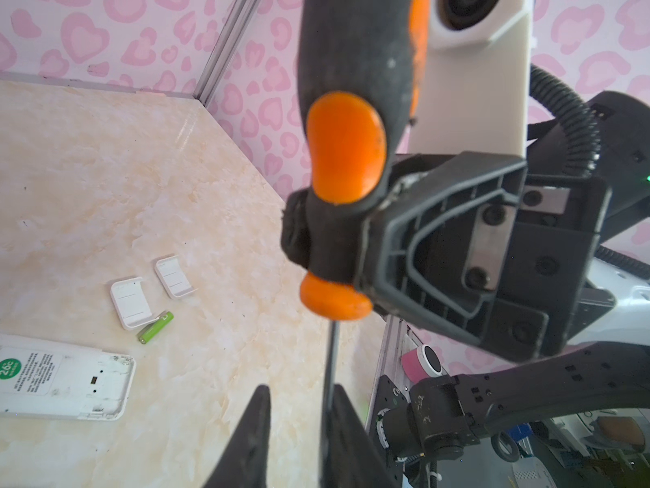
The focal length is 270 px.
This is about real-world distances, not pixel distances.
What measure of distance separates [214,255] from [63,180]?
21.1cm

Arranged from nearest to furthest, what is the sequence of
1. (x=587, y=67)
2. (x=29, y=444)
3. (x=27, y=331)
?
(x=29, y=444) < (x=27, y=331) < (x=587, y=67)

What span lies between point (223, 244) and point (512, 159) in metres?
0.421

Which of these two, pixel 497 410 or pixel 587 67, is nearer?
pixel 497 410

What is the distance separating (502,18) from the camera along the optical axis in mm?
105

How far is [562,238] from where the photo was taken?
10.9 cm

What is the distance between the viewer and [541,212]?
11.3 centimetres

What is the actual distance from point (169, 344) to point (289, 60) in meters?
0.613

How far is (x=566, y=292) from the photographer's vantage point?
10.7 centimetres

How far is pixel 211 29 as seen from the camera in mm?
588

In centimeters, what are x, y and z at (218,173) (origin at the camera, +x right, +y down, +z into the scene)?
(-22.5, -13.8, 55.1)

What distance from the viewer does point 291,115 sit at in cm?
67.0

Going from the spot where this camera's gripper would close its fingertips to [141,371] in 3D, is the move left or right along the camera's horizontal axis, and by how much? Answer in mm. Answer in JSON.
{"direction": "left", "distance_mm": 184}

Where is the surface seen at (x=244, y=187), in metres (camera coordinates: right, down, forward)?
(-0.181, -0.116, 0.586)

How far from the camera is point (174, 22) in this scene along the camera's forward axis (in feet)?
1.670

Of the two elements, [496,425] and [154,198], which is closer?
[496,425]

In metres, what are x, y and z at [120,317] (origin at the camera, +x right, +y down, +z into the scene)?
(-0.221, 0.074, 0.273)

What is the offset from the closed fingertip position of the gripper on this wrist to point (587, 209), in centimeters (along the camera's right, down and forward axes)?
(10.2, -6.2, 1.3)

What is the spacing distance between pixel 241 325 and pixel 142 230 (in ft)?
0.617

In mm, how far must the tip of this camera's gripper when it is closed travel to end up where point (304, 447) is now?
328

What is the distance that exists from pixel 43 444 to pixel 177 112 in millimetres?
566

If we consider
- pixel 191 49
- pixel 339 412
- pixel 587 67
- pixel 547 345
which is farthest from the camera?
pixel 191 49

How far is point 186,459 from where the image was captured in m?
0.258

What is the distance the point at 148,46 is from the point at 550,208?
67.6 cm

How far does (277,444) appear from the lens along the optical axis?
33.1 centimetres

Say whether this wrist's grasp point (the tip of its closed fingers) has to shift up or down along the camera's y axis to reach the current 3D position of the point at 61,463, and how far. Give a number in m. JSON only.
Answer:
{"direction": "down", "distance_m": 0.114}
